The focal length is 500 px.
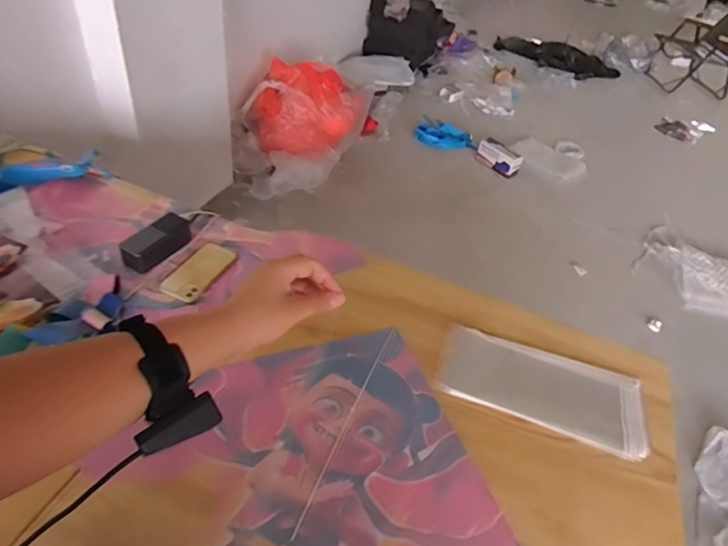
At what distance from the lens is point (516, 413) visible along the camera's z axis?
787 mm

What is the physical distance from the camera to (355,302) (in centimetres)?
98.1

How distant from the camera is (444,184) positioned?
2255 millimetres

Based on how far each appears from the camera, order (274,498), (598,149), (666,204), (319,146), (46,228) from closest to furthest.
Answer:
1. (274,498)
2. (46,228)
3. (319,146)
4. (666,204)
5. (598,149)

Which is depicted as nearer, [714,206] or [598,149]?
[714,206]

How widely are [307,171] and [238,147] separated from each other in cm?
31.7

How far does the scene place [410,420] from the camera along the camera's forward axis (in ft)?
2.523

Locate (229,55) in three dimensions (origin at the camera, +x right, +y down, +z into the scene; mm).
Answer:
(-609, -986, 2257)

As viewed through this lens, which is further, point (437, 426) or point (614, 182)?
point (614, 182)

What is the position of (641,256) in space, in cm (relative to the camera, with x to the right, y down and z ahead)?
(109.7, -6.3, 196.8)

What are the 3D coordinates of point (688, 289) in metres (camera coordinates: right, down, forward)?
(1.185, 0.061, 1.815)

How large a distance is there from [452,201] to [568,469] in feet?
5.236

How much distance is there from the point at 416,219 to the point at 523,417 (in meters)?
1.359

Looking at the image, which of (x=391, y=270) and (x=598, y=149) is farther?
(x=598, y=149)

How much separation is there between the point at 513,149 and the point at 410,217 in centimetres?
73.6

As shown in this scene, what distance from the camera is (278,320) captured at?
50.1cm

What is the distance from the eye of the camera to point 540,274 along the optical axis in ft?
6.253

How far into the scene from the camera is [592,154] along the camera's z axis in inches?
99.23

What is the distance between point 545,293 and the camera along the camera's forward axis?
1.844m

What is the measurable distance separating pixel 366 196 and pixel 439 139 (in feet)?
2.066

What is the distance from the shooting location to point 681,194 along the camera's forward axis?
92.14 inches

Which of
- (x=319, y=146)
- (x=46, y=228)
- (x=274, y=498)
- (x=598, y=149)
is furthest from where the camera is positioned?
(x=598, y=149)

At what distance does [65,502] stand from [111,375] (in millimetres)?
332
